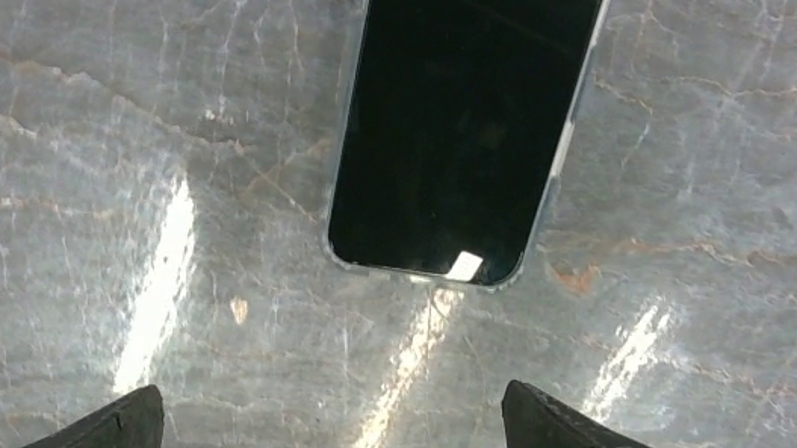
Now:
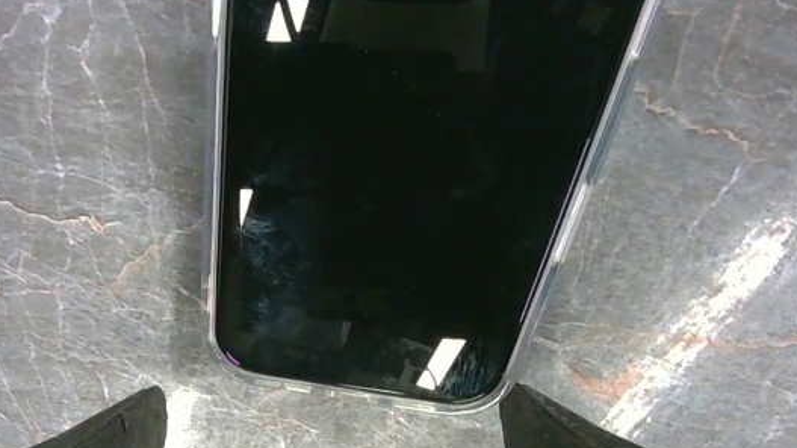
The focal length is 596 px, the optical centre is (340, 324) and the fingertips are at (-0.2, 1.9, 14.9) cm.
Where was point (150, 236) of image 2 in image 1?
[276, 157]
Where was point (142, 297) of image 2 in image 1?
[261, 205]
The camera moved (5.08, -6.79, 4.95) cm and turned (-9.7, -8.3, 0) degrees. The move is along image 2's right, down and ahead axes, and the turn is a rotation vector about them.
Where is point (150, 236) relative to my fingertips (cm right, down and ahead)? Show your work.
Match in image 1: (276, 157)
Lens distortion: small
Without the rotation = (276, 157) rotated by (9.7, 8.3, 0) degrees = (361, 43)
Shift in x = 361 - 150 = 211 px
Pixels from centre = 361 - 340 = 21 px
Depth = (focal length × move right - pixels from centre × move ahead) / shift = (596 × 5.08 - 21 × 4.95) / 211 = (3027.68 - 103.95) / 211 = 2923.73 / 211 = 13.9 cm
Right of the camera = (x - centre x) × depth / focal length = (150 - 340) × 13.9 / 596 = -4.4 cm
Down from the camera = (y - centre y) × depth / focal length = (236 - 324) × 13.9 / 596 = -2.1 cm
Offset = (right, down, depth) - fingertips = (-4.4, -2.1, 13.9) - (-0.2, 1.9, 14.9) = (-4.2, -4.0, -1.0) cm
If I closed now, would that point be between the fingertips? no
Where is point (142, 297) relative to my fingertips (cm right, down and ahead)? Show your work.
Match in image 1: (261, 205)
Lens distortion: small
Without the rotation = (261, 205) rotated by (9.7, 8.3, 0) degrees = (346, 97)
Shift in x = 346 - 142 = 204 px
Pixels from centre = 346 - 340 = 6 px
Depth = (focal length × move right - pixels from centre × move ahead) / shift = (596 × 5.08 - 6 × 4.95) / 204 = (3027.68 - 29.7) / 204 = 2997.98 / 204 = 14.7 cm
Right of the camera = (x - centre x) × depth / focal length = (142 - 340) × 14.7 / 596 = -4.9 cm
Down from the camera = (y - centre y) × depth / focal length = (297 - 324) × 14.7 / 596 = -0.7 cm
Offset = (right, down, depth) - fingertips = (-4.9, -0.7, 14.7) - (-0.2, 1.9, 14.9) = (-4.7, -2.6, -0.2) cm
If I closed now, would that point be between the fingertips? no
